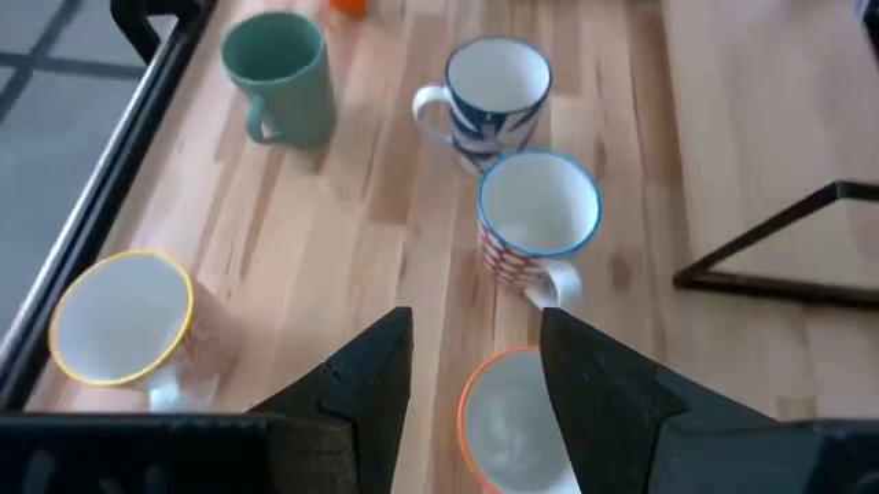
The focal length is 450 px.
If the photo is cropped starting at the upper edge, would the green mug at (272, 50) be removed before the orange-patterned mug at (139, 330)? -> yes
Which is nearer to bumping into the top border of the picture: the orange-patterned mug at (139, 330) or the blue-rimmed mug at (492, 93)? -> the blue-rimmed mug
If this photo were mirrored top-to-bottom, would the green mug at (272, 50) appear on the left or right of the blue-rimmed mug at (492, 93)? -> left
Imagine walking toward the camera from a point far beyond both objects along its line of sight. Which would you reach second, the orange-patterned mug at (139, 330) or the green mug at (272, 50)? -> the orange-patterned mug
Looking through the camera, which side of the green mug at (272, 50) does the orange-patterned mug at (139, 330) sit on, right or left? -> left
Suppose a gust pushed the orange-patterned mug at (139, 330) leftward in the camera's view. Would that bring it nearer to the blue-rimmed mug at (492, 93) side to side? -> no
